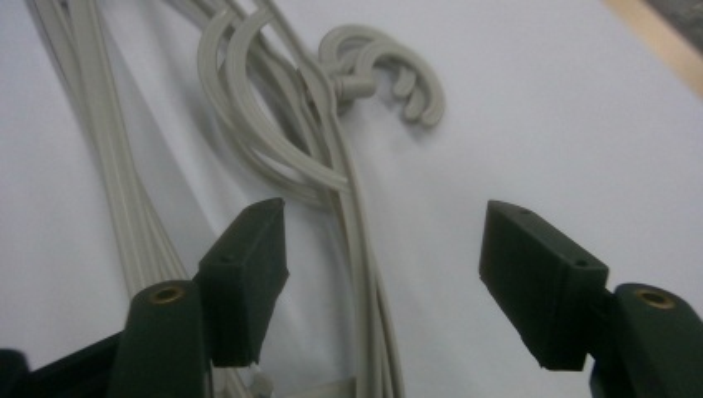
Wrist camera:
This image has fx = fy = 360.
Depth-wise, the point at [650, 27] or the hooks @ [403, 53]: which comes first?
The hooks @ [403, 53].
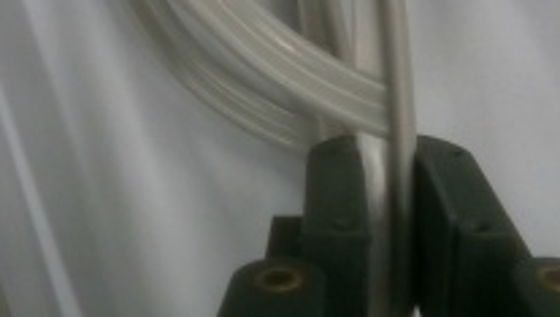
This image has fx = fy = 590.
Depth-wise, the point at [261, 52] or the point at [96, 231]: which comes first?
The point at [261, 52].
